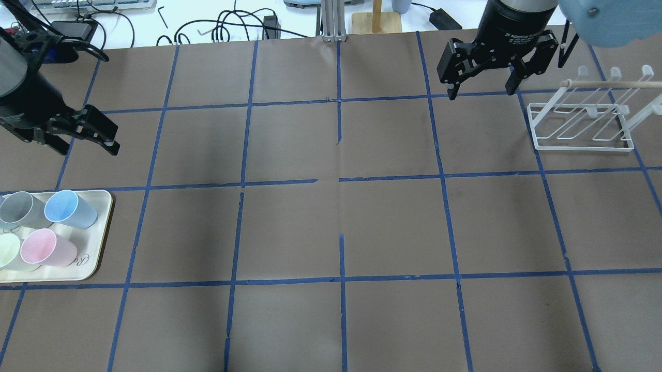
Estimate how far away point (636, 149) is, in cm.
87.1
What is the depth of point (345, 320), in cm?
74.7
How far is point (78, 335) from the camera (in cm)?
76.9
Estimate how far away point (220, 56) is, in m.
1.081
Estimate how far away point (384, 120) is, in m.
0.948
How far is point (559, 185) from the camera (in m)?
0.847
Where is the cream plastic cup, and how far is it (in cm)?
(11, 259), 76.3 cm
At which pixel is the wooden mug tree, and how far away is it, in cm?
(376, 21), 114.4 cm
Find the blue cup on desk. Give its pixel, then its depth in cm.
(400, 6), 117.8 cm
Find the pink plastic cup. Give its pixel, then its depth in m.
(44, 246), 0.813 m
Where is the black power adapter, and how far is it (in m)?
(439, 18), 1.163 m
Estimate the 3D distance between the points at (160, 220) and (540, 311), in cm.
86.7
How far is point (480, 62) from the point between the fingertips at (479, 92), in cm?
8.5
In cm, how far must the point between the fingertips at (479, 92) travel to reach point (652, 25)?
30.1
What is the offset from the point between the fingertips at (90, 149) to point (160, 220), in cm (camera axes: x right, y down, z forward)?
-1.2, 14.5, 26.6
